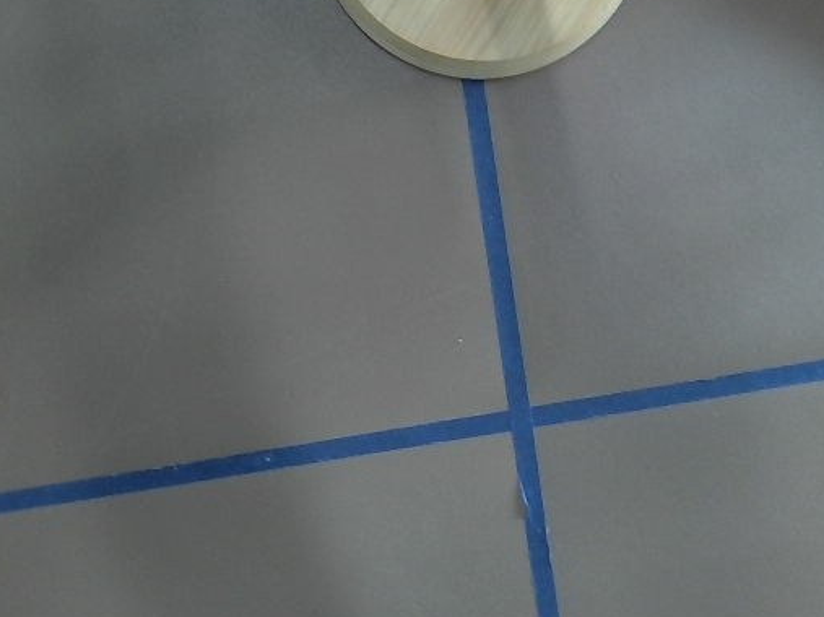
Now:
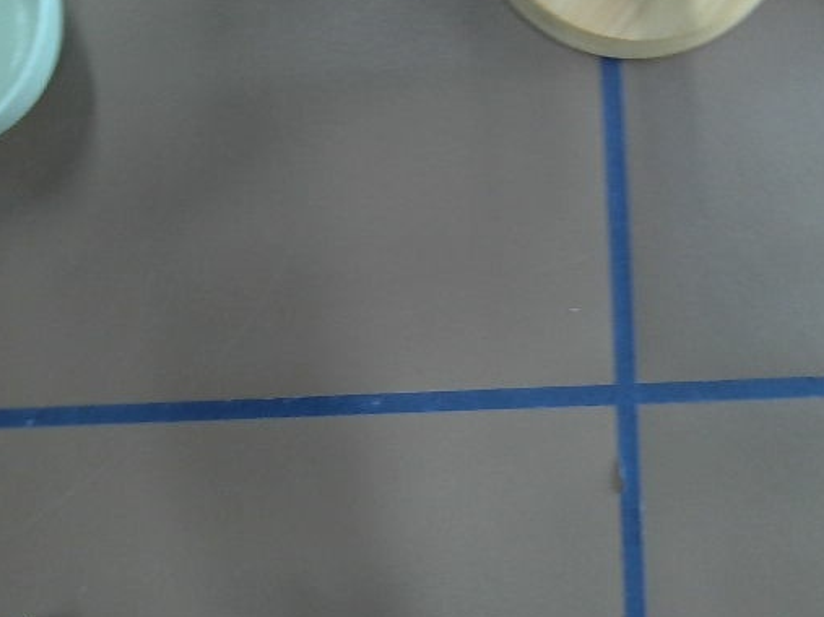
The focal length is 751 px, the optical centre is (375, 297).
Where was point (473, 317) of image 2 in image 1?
[361, 359]
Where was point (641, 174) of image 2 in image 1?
[515, 196]
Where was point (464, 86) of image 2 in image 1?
[325, 122]
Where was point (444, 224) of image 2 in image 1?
[320, 267]
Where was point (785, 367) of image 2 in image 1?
[677, 376]
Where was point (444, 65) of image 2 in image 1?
[303, 102]
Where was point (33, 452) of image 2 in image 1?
out of view
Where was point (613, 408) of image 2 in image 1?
[509, 434]
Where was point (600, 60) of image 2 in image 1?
[462, 83]
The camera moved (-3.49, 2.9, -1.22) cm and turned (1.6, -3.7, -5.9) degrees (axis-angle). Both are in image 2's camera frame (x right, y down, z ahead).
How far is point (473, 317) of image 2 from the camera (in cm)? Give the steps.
Same point in image 1: (361, 359)
Lens distortion: small
Without the rotation = (361, 359) rotated by (-1.6, 3.7, 5.9) degrees = (402, 381)
Parallax in x = 402 - 473 = -71 px
Pixels from centre = 402 - 375 = 27 px
Depth = (focal length × move right - pixels from centre × move ahead) / parallax = (751 × (-3.49) - 27 × (-1.22)) / (-71) = (-2620.99 - (-32.94)) / (-71) = -2588.05 / (-71) = 36.5 cm
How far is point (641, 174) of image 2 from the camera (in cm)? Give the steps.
Same point in image 1: (515, 196)
Lens distortion: small
Without the rotation = (515, 196) rotated by (-1.6, 3.7, 5.9) degrees = (574, 234)
Parallax in x = 574 - 641 = -67 px
Pixels from centre = 574 - 375 = 199 px
Depth = (focal length × move right - pixels from centre × move ahead) / parallax = (751 × (-3.49) - 199 × (-1.22)) / (-67) = (-2620.99 - (-242.78)) / (-67) = -2378.21 / (-67) = 35.5 cm
